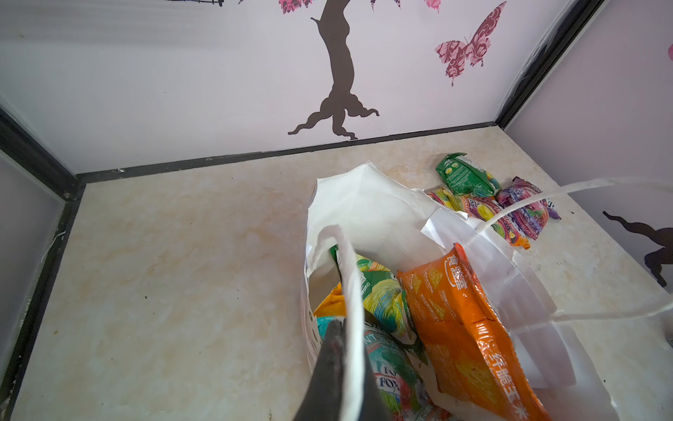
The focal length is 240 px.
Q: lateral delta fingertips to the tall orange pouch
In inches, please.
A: Right: 4.2 inches.
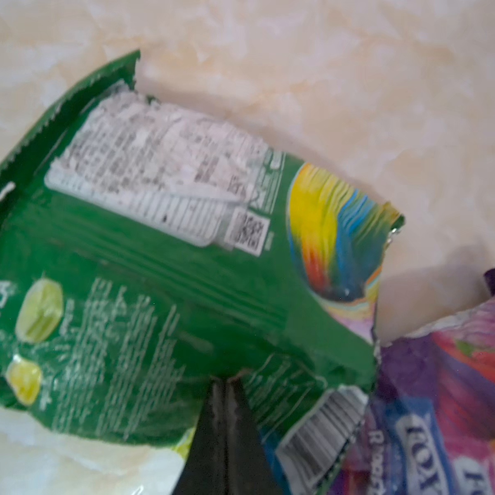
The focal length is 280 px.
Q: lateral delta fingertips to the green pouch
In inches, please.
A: Left: 0.9 inches.
